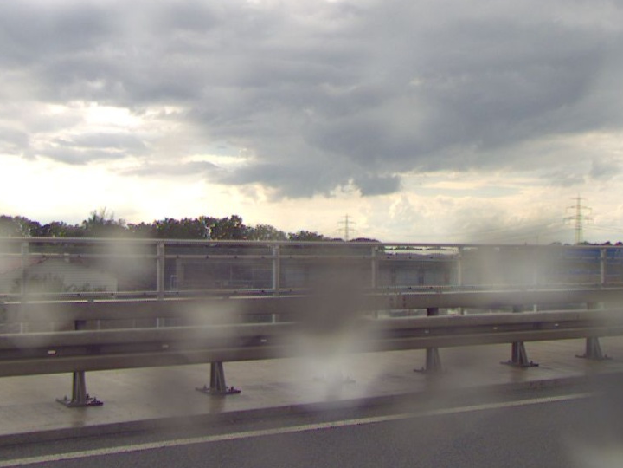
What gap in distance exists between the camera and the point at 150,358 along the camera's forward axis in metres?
7.01

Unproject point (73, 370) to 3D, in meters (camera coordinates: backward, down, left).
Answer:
(-6.86, 1.08, 1.97)

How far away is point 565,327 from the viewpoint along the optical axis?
33.2ft

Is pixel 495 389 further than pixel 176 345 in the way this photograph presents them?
Yes

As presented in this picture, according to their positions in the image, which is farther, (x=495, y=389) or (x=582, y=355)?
(x=582, y=355)

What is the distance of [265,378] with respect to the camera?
7968mm

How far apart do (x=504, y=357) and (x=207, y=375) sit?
3.87m

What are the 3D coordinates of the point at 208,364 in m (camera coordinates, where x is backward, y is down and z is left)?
(-7.64, 1.13, 0.95)

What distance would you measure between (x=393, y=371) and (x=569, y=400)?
1.66m

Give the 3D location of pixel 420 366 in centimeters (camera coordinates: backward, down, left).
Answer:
(-916, 133, -111)

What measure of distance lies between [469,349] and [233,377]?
11.6ft

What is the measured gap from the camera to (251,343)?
24.7ft

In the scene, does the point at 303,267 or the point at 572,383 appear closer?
the point at 572,383

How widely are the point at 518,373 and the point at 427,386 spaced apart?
133cm

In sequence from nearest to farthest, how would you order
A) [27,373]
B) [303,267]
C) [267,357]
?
[27,373]
[267,357]
[303,267]

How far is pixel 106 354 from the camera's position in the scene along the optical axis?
22.0 feet

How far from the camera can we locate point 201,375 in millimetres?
7922

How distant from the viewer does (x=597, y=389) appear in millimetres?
8774

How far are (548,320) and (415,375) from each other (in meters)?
2.06

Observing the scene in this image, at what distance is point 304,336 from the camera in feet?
26.2

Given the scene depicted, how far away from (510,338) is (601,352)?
125cm

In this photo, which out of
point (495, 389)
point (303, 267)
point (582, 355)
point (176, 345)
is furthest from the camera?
point (303, 267)

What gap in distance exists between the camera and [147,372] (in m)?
7.92
